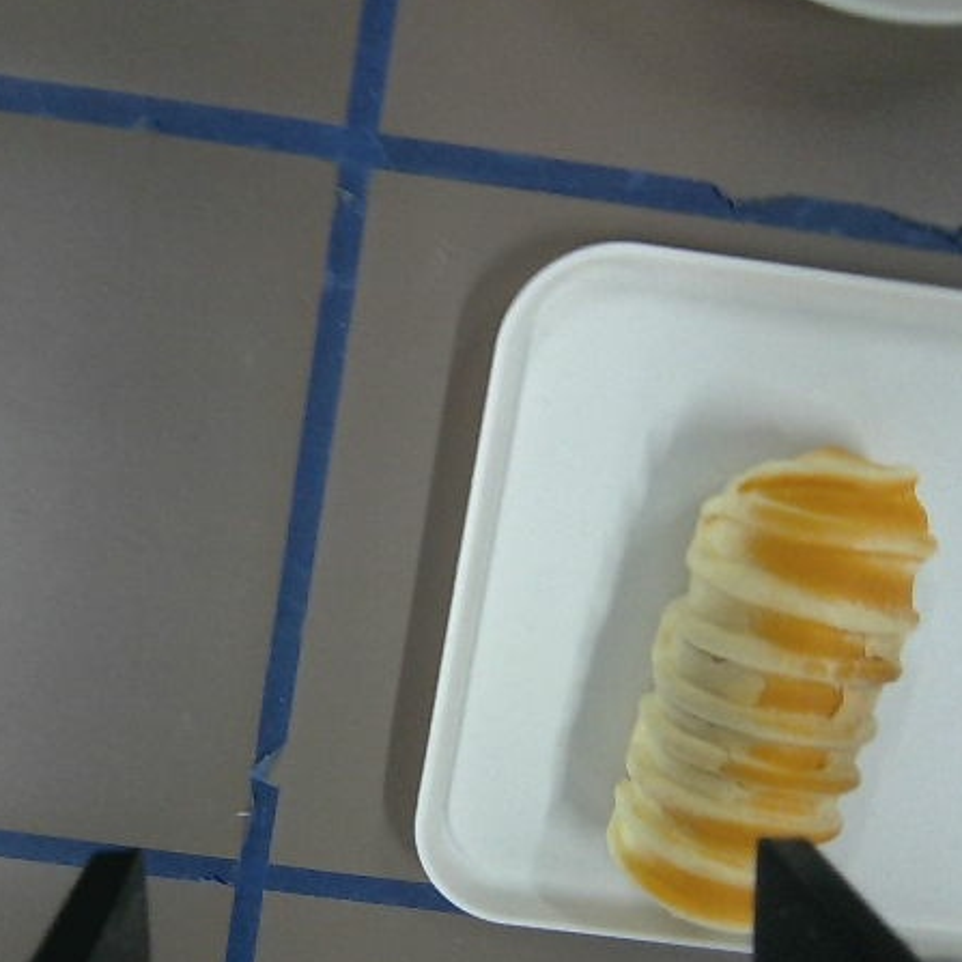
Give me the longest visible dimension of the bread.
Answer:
about 14.5 centimeters
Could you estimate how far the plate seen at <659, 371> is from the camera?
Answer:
about 30.1 centimeters
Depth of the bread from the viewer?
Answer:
about 27.9 centimeters
